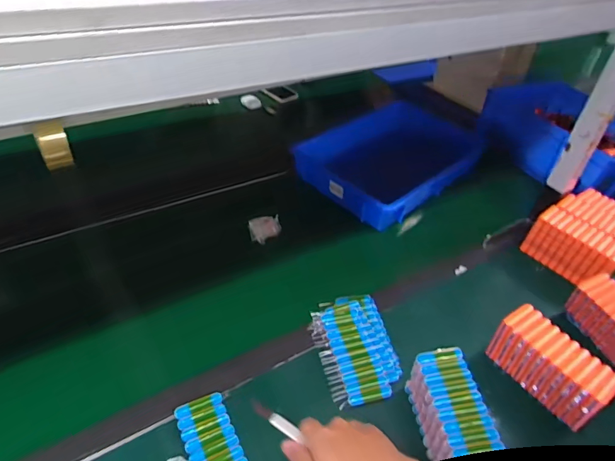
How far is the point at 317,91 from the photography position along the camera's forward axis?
5.399 feet

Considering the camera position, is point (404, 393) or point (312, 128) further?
point (312, 128)

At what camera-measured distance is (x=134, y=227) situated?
775mm

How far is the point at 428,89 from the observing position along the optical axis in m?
1.571

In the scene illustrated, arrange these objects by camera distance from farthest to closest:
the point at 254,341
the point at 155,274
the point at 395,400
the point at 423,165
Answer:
the point at 423,165 > the point at 254,341 > the point at 155,274 > the point at 395,400

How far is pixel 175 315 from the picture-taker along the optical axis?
81.3cm

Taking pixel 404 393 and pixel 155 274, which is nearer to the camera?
pixel 404 393

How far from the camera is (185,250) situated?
0.820 metres

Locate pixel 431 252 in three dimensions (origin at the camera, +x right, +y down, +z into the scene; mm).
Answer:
(332, 60, 1146)

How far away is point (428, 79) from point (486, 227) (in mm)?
731

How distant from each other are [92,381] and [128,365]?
0.195ft

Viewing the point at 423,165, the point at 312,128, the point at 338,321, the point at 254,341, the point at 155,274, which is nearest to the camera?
the point at 338,321

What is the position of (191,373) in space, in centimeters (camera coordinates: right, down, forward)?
(-21.7, 26.7, 81.1)

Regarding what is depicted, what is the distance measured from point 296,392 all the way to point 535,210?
0.677 m

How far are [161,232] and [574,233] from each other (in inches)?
32.74

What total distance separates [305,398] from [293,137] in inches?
39.68

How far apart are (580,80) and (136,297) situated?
124.4cm

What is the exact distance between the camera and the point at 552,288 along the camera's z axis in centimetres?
83.9

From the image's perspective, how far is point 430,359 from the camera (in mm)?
578

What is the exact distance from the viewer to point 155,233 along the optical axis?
2.604ft

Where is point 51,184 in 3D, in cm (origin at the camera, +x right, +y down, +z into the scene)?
(-43.2, -7.7, 74.6)

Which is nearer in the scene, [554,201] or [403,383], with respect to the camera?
[403,383]

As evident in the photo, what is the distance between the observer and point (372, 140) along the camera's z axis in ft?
4.364
